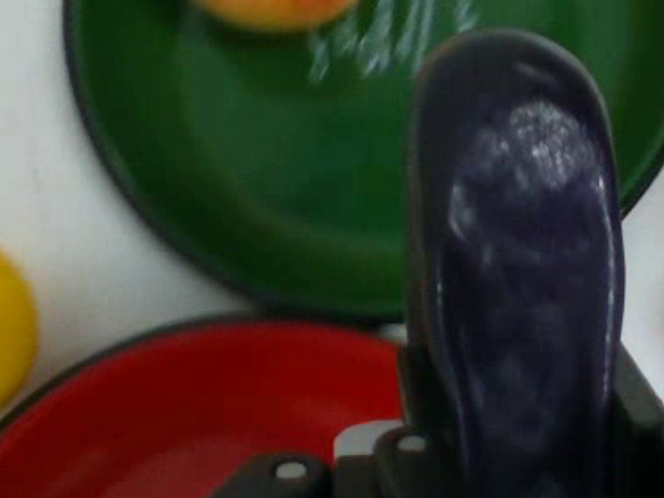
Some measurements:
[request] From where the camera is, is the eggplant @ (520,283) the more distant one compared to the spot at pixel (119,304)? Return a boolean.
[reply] False
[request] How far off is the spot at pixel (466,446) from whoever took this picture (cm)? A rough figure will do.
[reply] 17
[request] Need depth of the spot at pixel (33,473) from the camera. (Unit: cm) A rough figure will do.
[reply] 37
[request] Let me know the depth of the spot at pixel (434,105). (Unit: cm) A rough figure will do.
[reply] 18
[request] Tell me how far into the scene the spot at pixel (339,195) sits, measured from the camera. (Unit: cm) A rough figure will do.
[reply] 39
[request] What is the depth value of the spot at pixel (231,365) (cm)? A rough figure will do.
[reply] 36
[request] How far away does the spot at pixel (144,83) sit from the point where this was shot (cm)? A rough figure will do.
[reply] 40
